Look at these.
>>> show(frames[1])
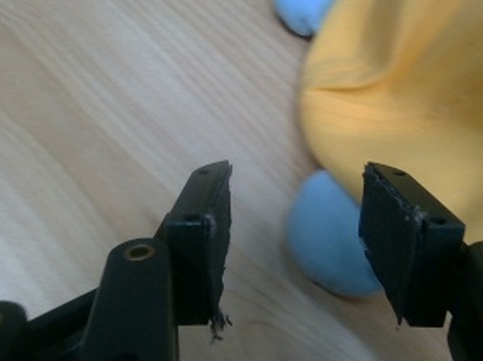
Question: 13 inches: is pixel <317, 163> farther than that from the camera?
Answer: No

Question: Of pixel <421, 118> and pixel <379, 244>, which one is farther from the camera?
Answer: Pixel <421, 118> is the more distant one.

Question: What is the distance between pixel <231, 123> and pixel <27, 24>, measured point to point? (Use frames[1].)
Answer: About 3.8 inches, straight-line.

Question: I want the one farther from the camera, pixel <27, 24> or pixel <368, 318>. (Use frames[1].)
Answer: Pixel <27, 24> is the farther one.

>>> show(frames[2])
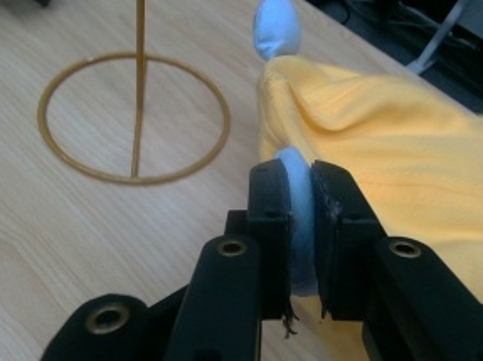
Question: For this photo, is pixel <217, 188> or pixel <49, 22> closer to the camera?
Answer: Pixel <217, 188> is the nearer one.

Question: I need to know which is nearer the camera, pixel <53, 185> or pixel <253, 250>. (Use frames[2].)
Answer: The nearer one is pixel <253, 250>.

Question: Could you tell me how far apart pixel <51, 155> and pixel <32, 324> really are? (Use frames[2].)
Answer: Estimated: 5.0 inches.

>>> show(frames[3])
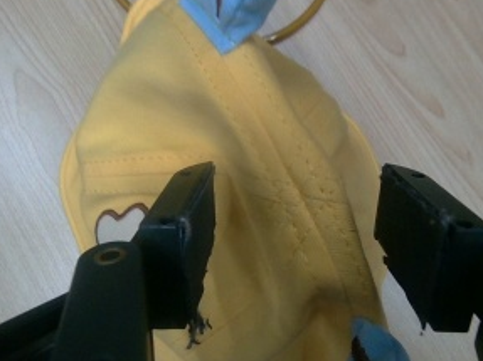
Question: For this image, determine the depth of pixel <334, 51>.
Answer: Its depth is about 9.4 inches.

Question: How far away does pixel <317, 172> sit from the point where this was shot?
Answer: Estimated at 3.5 inches.

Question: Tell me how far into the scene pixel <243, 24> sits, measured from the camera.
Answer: Close to 3.8 inches.

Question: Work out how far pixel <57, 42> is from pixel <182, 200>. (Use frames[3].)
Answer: Best guess: 7.6 inches.

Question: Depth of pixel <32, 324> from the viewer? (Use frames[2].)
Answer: 8.6 inches from the camera.

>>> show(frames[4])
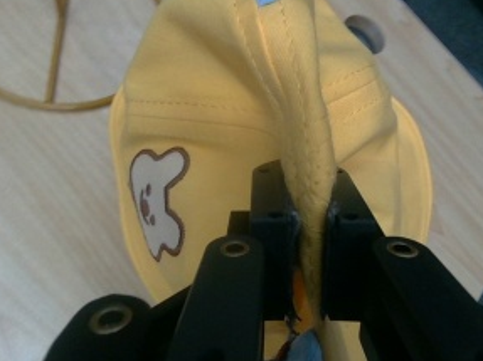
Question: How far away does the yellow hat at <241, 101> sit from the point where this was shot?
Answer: It's 4.6 inches away.

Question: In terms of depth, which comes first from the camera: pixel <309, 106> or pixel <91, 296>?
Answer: Closer: pixel <309, 106>

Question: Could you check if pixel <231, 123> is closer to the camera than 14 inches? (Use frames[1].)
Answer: Yes

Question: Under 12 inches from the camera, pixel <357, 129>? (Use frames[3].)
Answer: Yes

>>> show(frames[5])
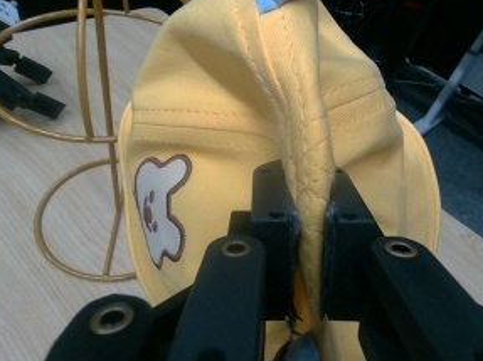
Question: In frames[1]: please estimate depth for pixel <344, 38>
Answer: The camera is 6.5 inches from pixel <344, 38>.

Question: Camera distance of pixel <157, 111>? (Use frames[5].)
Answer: The depth is 5.3 inches.

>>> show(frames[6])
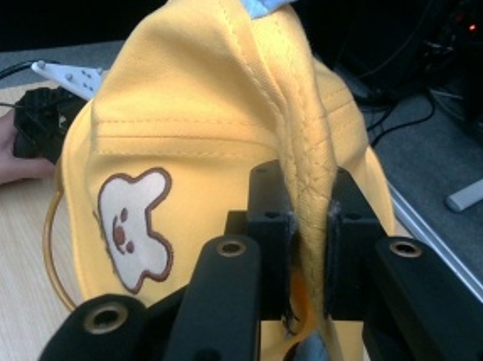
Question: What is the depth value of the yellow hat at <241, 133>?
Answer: 4.8 inches from the camera.

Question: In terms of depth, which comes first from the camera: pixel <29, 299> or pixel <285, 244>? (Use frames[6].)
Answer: The closer one is pixel <285, 244>.

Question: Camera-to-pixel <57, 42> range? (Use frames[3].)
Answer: Close to 8.7 inches.

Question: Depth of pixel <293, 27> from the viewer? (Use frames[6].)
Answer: I'd say 3.7 inches.

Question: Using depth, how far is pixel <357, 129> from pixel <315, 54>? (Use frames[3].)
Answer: Close to 2.3 inches.

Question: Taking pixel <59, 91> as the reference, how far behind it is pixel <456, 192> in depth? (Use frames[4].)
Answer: Depth difference is 3.0 inches.

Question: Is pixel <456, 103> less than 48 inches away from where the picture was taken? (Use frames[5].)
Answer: No

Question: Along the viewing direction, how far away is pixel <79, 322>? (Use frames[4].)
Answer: Pixel <79, 322> sits about 2.3 inches away.

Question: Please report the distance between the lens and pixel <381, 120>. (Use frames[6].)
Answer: The camera is 64.5 inches from pixel <381, 120>.

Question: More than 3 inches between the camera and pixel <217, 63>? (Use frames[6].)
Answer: Yes

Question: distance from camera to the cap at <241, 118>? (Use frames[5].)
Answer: It's 4.7 inches away.

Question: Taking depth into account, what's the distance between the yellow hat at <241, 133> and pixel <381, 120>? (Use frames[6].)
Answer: Somewhere around 65.6 inches.

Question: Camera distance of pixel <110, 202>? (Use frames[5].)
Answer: Looks like 16.0 inches.

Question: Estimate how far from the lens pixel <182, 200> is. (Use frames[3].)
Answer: 3.1 inches.

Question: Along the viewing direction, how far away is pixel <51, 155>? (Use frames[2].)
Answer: It's about 11.3 inches away.

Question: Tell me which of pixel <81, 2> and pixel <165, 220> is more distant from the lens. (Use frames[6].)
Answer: Pixel <81, 2> is further away.

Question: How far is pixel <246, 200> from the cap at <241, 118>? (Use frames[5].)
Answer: 1.1 inches or so.

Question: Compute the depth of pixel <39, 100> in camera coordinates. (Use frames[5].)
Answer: 17.6 inches.

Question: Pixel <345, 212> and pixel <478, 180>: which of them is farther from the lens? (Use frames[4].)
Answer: Pixel <478, 180> is further.

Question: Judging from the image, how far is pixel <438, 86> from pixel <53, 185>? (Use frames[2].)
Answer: It's about 66.6 inches.

